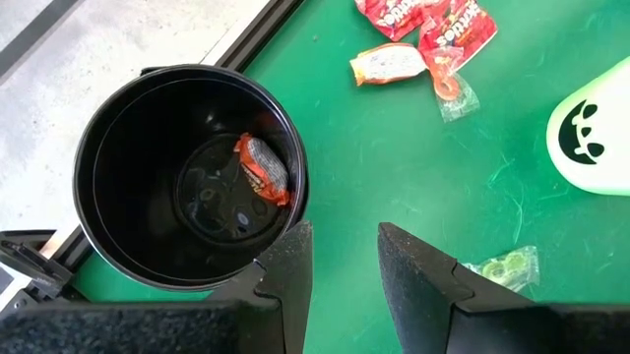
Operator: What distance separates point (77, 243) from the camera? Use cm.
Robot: 28.8 centimeters.
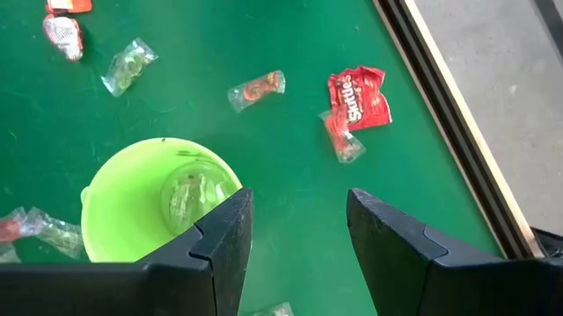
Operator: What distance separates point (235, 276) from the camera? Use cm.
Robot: 8.0 centimeters.
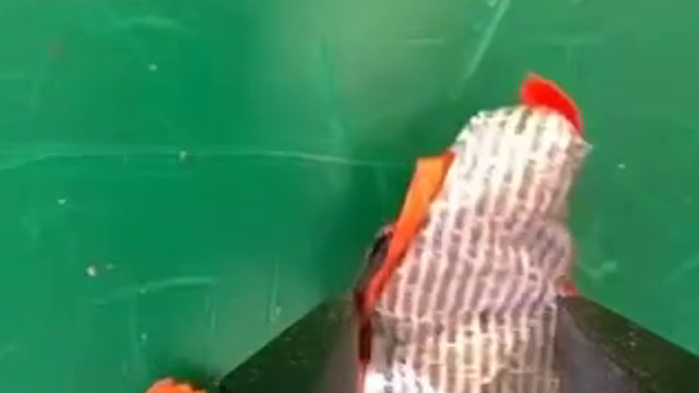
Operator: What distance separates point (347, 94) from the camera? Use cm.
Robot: 11.2 centimeters.
